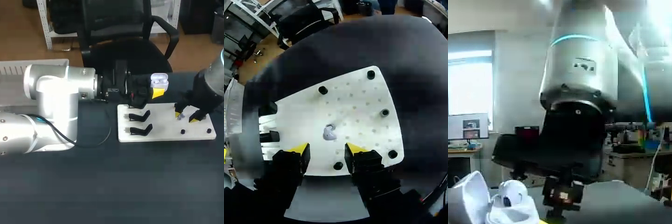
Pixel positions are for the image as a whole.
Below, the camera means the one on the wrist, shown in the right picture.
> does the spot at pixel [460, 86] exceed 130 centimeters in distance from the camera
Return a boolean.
true
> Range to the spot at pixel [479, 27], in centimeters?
262.9
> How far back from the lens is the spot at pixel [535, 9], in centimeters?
247.2
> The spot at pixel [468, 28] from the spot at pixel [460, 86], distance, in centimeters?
96.4
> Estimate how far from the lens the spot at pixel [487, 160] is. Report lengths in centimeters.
243.5
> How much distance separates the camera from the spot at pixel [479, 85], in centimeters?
277.6
